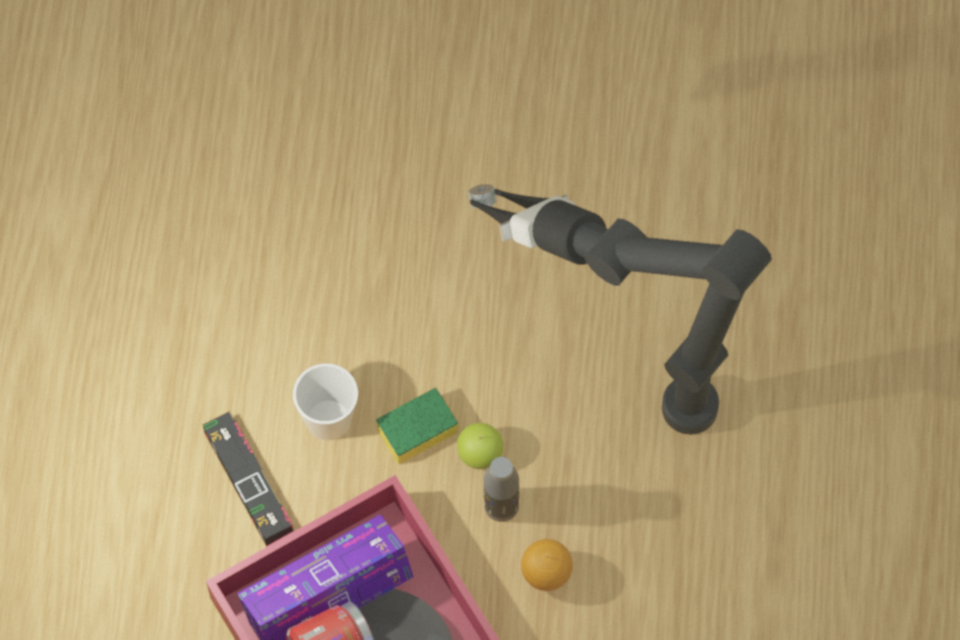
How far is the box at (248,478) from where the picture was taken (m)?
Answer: ~4.86 meters
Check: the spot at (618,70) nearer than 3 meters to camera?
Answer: no
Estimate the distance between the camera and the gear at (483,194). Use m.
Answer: ~4.82 meters
